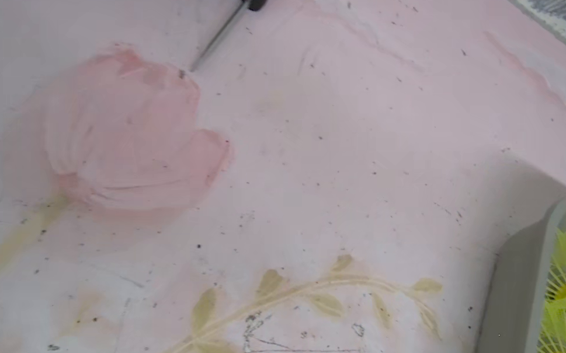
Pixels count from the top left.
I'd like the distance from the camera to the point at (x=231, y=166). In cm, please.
Estimated at 27.4 centimeters.
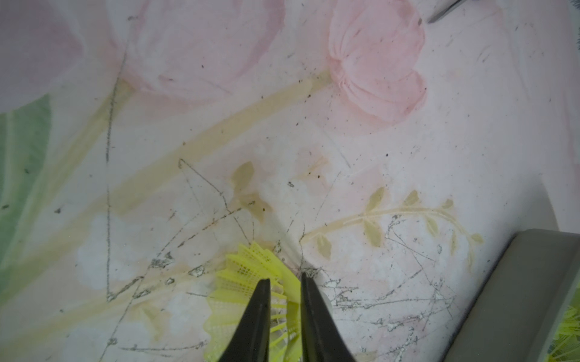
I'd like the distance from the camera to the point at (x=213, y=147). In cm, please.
Estimated at 12.2 centimeters.
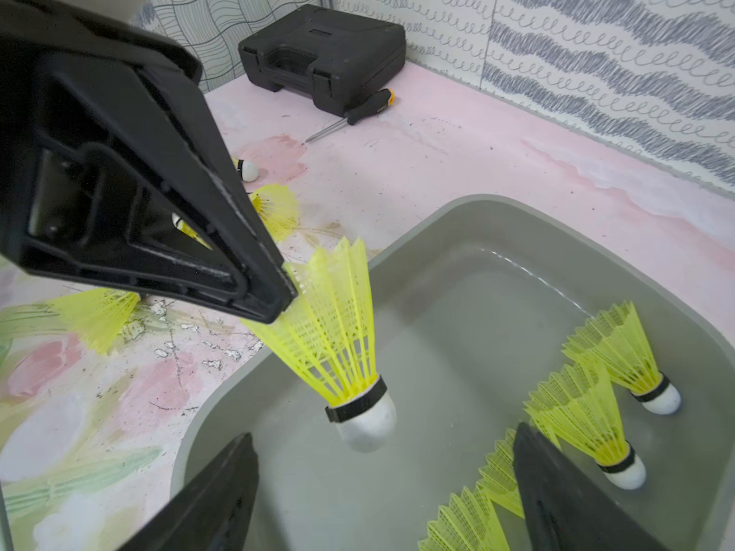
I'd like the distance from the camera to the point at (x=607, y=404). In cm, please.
Estimated at 20.4 centimeters.
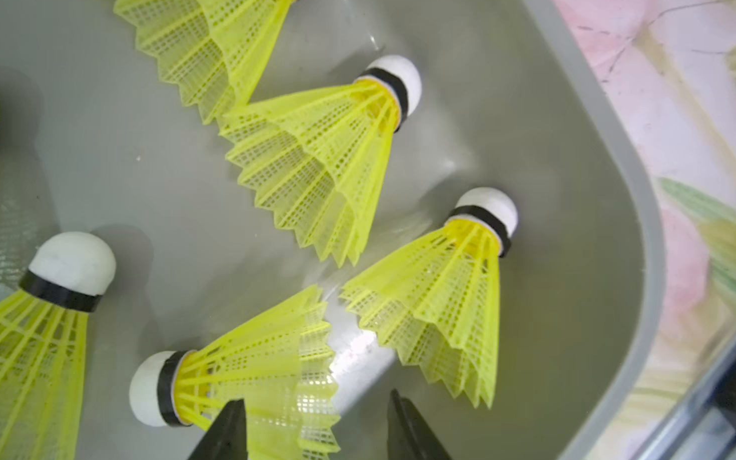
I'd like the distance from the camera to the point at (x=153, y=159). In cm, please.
Estimated at 12.9 centimeters.
